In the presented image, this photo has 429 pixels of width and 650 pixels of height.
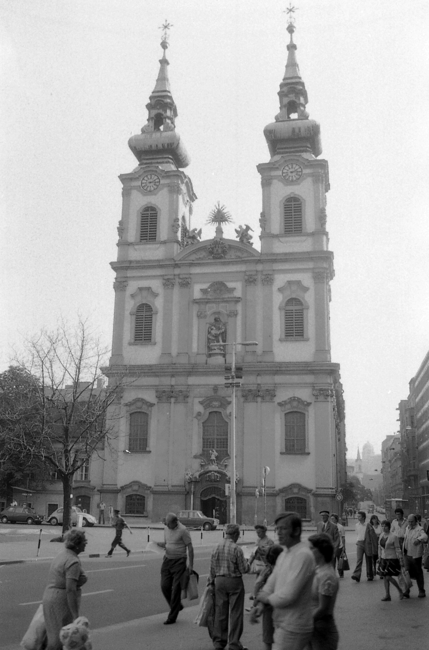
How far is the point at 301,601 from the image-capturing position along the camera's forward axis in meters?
5.41

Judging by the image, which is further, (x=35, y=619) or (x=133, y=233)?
(x=133, y=233)

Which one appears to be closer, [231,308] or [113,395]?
[113,395]

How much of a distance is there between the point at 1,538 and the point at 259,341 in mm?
23502

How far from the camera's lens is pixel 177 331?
50.2 meters

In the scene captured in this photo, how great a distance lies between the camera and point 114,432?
160 feet

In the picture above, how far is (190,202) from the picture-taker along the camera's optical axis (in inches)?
2329

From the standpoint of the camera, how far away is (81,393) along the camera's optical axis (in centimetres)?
3172

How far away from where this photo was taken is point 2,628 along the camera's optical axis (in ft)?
32.3

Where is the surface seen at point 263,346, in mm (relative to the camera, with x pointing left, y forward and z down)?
(-3385, 48406, 1481)

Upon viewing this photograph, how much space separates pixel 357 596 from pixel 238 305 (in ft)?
122

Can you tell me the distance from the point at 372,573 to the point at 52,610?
36.3ft

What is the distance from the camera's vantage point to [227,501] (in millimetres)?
46469

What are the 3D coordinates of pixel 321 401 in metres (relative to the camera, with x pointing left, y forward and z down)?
(-7.16, 46.75, 5.16)

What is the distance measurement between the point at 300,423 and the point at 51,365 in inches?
759

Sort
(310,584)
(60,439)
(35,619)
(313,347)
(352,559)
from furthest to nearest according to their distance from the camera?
1. (313,347)
2. (60,439)
3. (352,559)
4. (35,619)
5. (310,584)

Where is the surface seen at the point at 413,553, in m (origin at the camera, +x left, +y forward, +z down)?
(-3.92, 13.74, 4.51)

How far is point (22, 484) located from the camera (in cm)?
5375

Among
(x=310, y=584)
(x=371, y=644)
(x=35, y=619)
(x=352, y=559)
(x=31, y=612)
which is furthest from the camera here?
(x=352, y=559)

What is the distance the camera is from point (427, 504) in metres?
76.9

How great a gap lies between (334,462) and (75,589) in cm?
4532

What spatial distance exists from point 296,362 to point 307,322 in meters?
3.01
